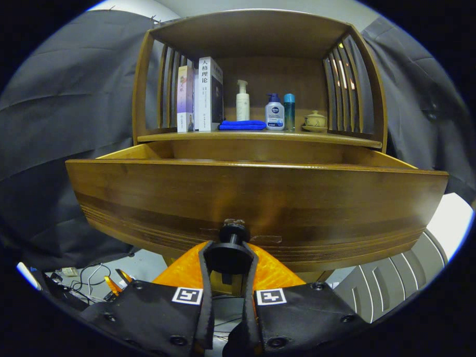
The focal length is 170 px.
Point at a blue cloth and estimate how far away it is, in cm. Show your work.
Position in the image: (243, 124)
Endpoints: (219, 125), (265, 125)
Apparent size = 265 - 219 = 46 px
Actual size ≈ 13.0 cm
Distance from the camera = focal length × actual size / apparent size = 170 × 13.0 / 46 = 48.0 cm
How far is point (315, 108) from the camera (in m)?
0.522
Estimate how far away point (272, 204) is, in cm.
14.0
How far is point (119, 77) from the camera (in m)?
0.595
